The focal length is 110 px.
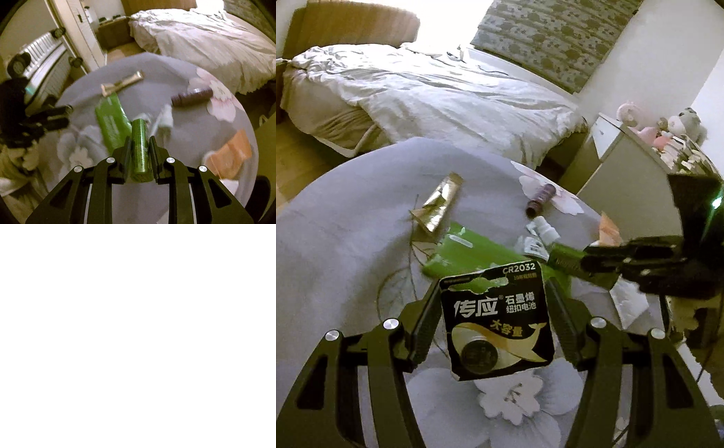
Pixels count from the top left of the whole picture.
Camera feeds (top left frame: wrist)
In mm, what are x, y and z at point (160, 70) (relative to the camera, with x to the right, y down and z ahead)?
(54, -111, 246)

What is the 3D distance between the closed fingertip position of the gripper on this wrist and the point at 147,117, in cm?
6.7

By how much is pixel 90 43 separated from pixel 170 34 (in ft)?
3.01

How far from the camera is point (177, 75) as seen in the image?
227mm

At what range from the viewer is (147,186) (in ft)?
0.45

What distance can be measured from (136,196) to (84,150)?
0.14 metres

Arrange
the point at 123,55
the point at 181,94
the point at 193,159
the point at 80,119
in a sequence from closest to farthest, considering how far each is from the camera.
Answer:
1. the point at 193,159
2. the point at 181,94
3. the point at 80,119
4. the point at 123,55

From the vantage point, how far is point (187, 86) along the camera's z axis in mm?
209

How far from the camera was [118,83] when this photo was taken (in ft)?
0.85

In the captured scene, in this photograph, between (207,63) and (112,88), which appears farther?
(207,63)

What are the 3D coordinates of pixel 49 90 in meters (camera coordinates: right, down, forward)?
(-0.339, -0.093, 0.291)

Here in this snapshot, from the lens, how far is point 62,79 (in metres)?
0.39

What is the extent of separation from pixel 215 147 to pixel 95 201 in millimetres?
175

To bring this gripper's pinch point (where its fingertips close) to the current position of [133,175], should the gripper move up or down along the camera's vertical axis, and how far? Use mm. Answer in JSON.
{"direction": "down", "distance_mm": 25}

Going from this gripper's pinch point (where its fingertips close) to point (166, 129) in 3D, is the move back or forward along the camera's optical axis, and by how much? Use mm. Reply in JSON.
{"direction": "forward", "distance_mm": 46}

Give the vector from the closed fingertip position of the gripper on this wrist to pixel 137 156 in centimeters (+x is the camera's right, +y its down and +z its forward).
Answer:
(-0.2, 0.5, -2.6)

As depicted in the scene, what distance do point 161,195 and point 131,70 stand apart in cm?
28.8

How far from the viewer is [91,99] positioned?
0.26 metres

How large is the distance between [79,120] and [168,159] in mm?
231

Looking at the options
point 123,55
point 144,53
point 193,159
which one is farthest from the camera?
point 123,55

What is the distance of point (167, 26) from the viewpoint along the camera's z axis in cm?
78.0

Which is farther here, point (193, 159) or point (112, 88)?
point (112, 88)

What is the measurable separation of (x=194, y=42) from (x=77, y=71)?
74.1 centimetres

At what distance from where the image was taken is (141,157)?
100 millimetres

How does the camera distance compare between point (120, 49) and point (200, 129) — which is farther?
point (120, 49)

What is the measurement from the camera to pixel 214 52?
1.087ft

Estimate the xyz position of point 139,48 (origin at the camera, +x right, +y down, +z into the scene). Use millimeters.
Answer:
(14, -1002, 1377)
